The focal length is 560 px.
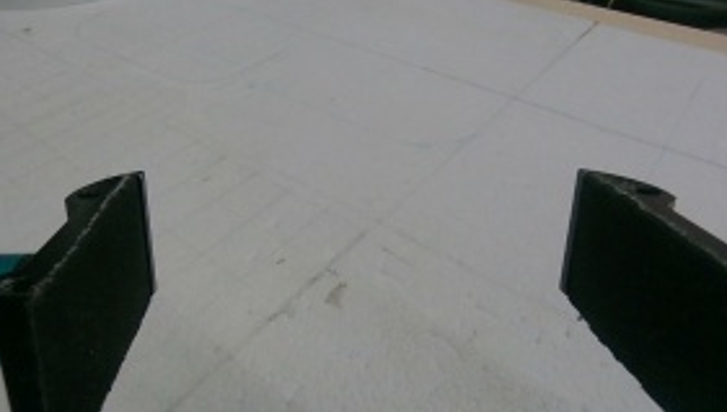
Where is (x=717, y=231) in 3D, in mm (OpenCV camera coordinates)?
(132, 9, 227)

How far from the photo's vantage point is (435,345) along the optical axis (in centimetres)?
17.9

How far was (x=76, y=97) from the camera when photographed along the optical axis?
0.286 metres

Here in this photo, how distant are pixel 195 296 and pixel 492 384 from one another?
98 mm

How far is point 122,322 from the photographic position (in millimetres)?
87

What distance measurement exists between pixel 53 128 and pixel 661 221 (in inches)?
10.50

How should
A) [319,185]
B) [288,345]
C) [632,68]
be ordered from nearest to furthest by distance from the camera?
[288,345] < [319,185] < [632,68]

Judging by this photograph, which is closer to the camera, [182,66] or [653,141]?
[653,141]

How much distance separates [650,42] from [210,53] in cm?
26.8

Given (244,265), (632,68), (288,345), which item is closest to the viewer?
(288,345)

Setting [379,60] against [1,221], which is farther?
[379,60]

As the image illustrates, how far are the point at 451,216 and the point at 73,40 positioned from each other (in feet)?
0.897

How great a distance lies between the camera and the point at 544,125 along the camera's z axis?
0.281 m

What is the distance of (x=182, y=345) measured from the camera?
172mm

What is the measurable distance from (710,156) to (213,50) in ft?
0.869

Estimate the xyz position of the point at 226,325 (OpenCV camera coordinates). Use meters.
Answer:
(-0.044, 0.038, 0.179)

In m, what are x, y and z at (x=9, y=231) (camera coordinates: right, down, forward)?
(-0.138, 0.010, 0.206)

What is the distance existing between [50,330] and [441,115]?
9.46 inches

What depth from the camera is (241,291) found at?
19.0 cm

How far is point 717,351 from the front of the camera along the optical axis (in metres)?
0.074

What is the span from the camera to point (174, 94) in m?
0.291

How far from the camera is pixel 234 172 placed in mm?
241
